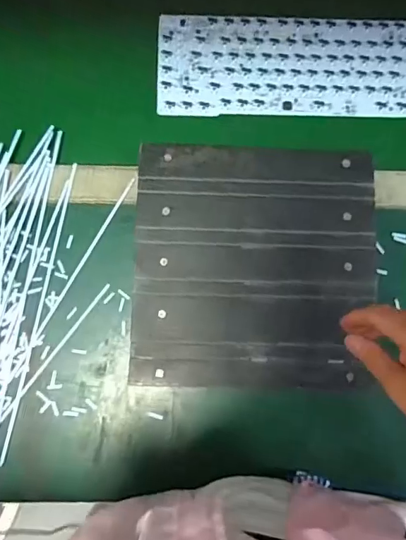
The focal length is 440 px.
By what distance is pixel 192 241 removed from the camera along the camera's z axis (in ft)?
1.487

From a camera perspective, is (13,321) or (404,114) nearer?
(13,321)

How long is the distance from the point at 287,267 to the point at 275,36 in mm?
276

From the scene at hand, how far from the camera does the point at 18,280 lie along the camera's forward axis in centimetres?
45.8

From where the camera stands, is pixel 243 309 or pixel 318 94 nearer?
pixel 243 309

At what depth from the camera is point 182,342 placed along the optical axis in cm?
44.2

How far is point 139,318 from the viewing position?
0.440 m

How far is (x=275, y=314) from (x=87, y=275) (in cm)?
19.7

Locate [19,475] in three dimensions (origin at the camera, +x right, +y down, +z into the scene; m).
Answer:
(-0.179, 0.201, 0.435)

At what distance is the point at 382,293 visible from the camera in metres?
0.464

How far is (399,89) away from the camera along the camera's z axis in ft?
1.638

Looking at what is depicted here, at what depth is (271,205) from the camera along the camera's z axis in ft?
1.519

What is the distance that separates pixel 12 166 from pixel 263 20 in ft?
1.084

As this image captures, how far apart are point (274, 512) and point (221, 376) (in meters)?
0.146

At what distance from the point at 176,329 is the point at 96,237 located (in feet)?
0.425

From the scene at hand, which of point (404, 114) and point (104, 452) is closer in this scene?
point (104, 452)

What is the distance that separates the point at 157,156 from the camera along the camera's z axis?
0.464 m

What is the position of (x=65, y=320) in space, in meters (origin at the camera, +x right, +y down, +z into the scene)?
(-0.140, 0.052, 0.454)

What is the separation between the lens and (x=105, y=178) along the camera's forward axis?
472 mm

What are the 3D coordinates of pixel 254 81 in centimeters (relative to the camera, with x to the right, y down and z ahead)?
(5.9, -21.6, 50.1)

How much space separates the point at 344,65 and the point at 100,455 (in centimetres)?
49.8
